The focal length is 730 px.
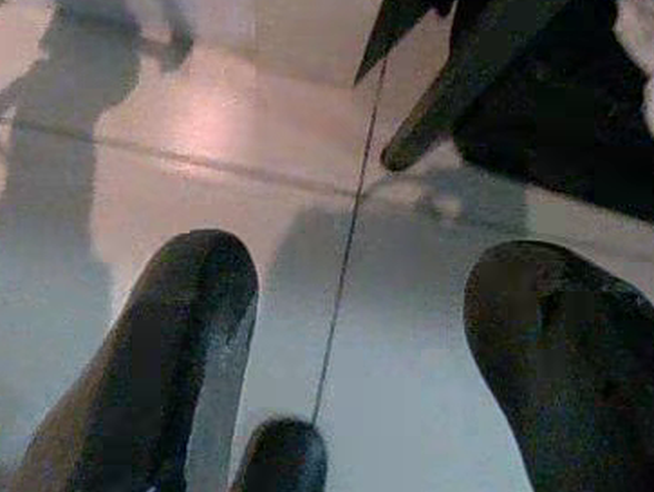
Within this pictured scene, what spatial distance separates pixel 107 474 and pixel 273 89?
0.631 metres

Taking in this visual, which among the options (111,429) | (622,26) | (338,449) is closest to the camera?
(111,429)

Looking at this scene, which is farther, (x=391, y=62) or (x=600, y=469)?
(x=391, y=62)

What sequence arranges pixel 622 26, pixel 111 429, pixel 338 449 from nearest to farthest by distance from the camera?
1. pixel 111 429
2. pixel 622 26
3. pixel 338 449

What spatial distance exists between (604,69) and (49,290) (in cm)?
48.6

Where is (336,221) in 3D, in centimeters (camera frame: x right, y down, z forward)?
(0.8, -2.2, 65.9)

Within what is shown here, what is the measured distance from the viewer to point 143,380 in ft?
0.215

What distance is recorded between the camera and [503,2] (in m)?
0.360

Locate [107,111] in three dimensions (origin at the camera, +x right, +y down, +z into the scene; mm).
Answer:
(-200, -123, 657)

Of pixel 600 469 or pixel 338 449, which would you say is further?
pixel 338 449

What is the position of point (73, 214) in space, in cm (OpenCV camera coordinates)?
(-22.7, -2.8, 64.6)

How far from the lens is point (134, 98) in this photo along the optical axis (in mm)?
659

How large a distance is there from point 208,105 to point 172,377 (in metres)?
0.620

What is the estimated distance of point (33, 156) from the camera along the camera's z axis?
0.650m

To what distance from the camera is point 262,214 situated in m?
0.656

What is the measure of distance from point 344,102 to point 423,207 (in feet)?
0.395

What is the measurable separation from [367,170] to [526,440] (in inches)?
22.89

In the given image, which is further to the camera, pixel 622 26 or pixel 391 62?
pixel 391 62

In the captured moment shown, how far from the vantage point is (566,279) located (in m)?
0.083

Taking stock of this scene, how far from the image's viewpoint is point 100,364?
0.069m

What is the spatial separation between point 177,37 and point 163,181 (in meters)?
0.135

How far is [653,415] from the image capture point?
6.5 cm

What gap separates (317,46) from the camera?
63.0 centimetres
